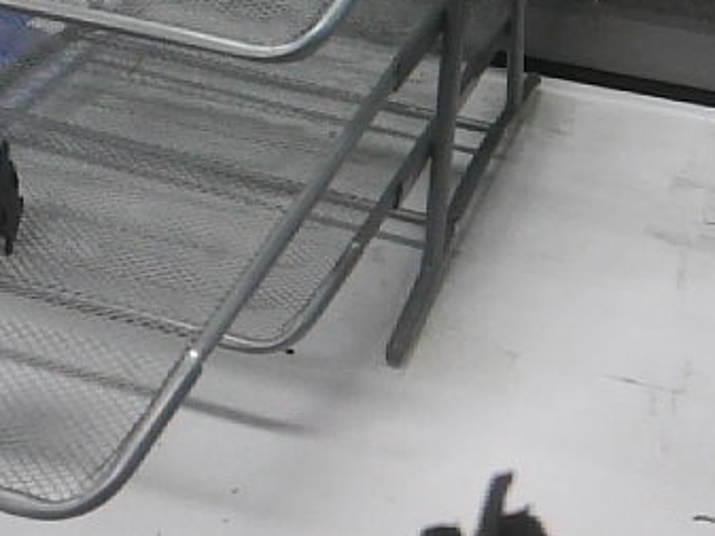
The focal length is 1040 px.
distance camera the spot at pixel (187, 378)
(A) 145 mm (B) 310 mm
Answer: (B)
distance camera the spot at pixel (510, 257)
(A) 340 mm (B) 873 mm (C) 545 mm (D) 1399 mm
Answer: (C)
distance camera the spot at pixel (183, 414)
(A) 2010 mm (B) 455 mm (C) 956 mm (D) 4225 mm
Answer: (B)
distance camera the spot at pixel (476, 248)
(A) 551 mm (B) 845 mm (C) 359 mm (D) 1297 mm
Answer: (A)
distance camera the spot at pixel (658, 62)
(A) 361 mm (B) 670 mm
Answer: (B)
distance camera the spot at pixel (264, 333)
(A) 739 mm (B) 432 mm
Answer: (B)
